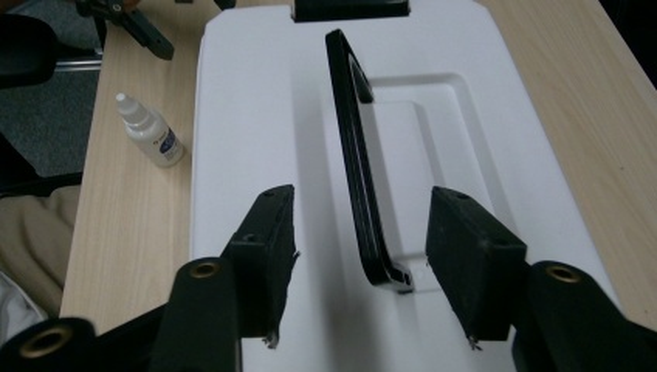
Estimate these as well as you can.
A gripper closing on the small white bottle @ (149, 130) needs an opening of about 1.1 in.
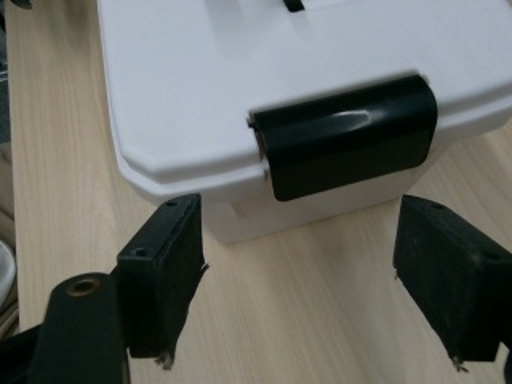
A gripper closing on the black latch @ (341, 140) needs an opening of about 1.4 in.
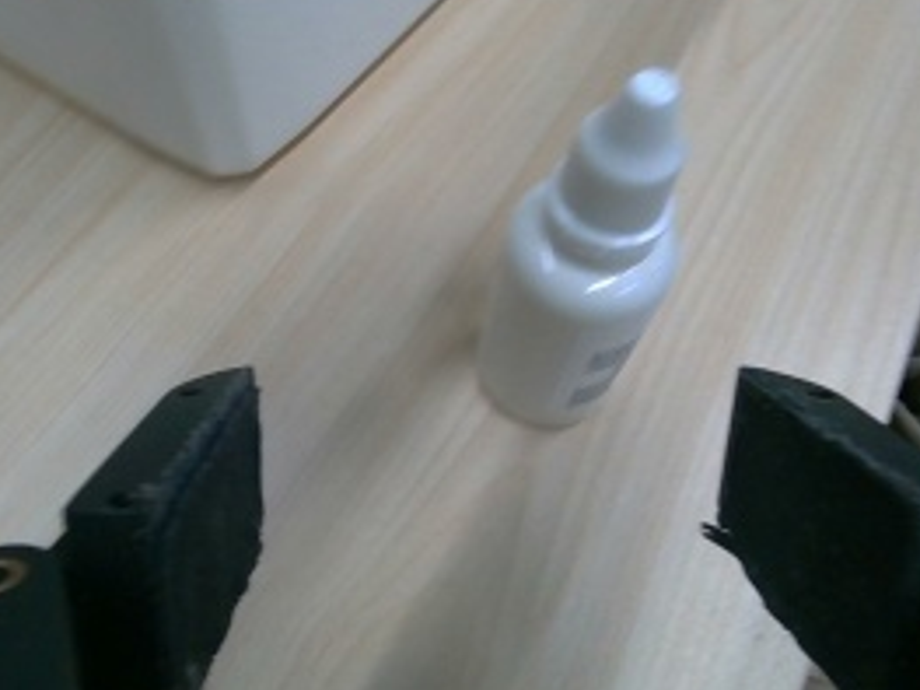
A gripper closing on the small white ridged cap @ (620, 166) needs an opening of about 0.6 in.
